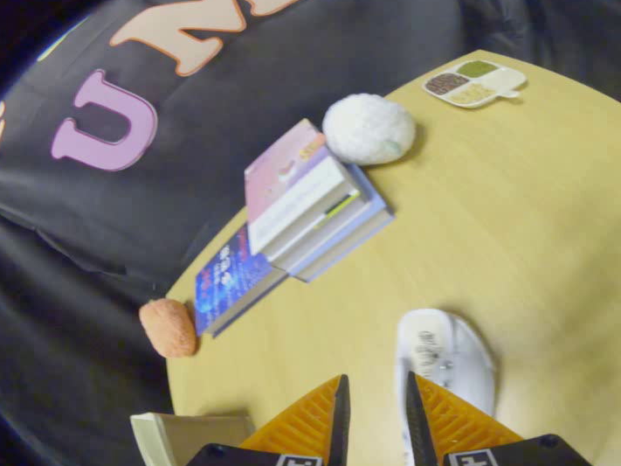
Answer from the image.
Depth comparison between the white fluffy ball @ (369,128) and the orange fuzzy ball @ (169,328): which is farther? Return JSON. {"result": "orange fuzzy ball"}
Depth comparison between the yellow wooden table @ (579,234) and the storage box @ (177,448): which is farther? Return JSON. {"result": "storage box"}
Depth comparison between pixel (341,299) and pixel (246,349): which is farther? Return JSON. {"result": "pixel (246,349)"}
